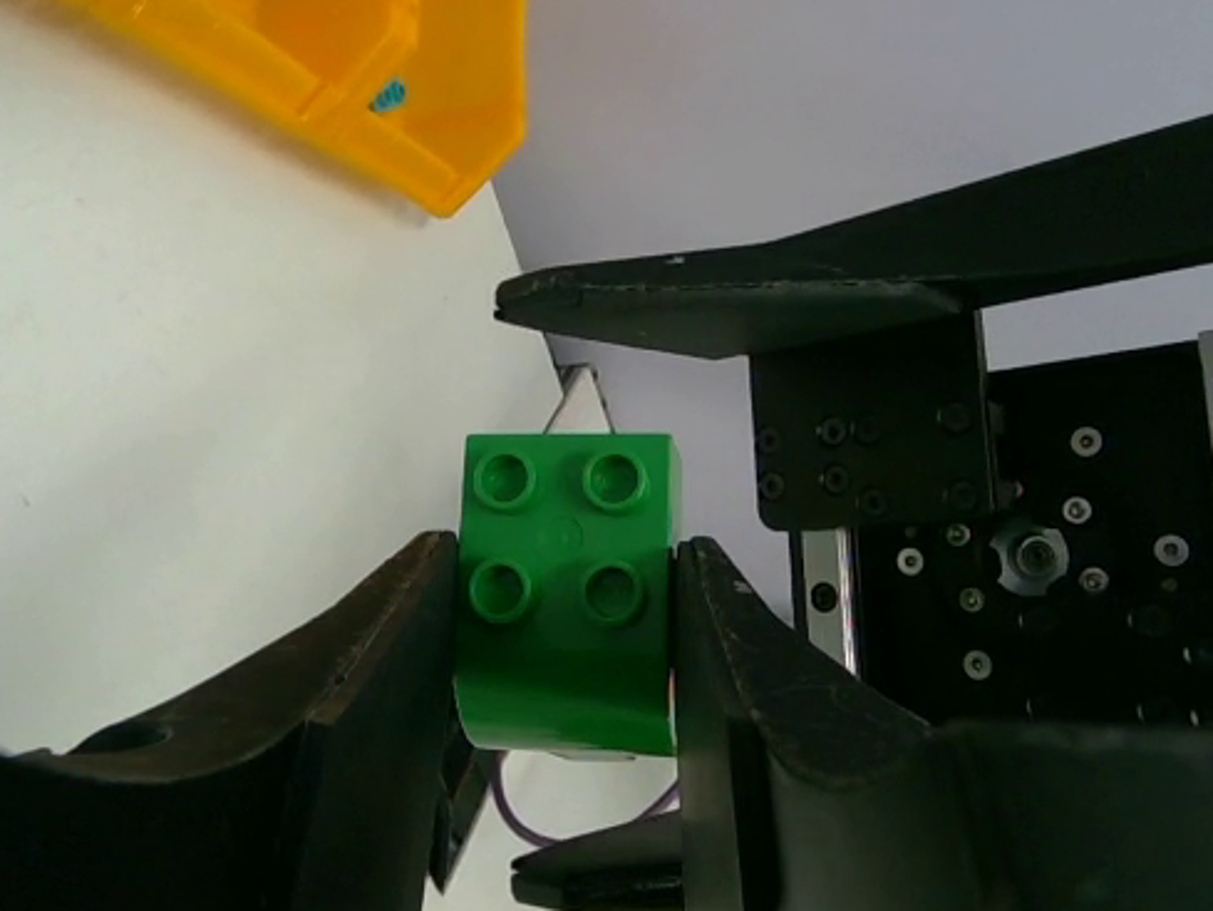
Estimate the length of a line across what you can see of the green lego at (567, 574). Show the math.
Actual size ≈ 4.5 cm
Edges: (564, 752), (570, 436)
Size in the image = √((570 - 564)² + (752 - 436)²) = 316 px
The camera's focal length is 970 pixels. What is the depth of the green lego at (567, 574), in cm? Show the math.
Depth = focal length · actual size / size in the image = 970 · 4.5 / 316 = 13.8 cm
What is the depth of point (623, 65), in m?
0.64
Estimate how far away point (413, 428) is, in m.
0.57
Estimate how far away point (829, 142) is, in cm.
63.7
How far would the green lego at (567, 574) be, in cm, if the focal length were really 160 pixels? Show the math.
Depth = focal length · actual size / size in the image = 160 · 4.5 / 316 = 2.3 cm
